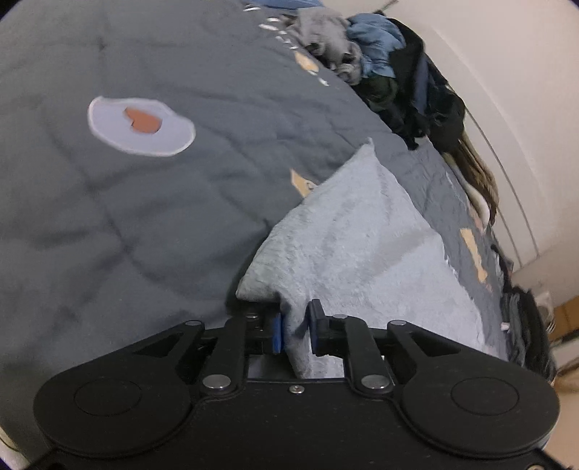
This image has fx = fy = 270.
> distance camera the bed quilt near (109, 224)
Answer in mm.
106
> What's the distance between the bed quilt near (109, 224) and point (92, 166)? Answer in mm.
36
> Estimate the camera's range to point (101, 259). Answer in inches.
3.9
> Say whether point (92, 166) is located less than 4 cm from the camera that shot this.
No.
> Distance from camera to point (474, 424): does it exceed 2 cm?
Yes.
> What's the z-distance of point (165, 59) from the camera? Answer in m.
0.185
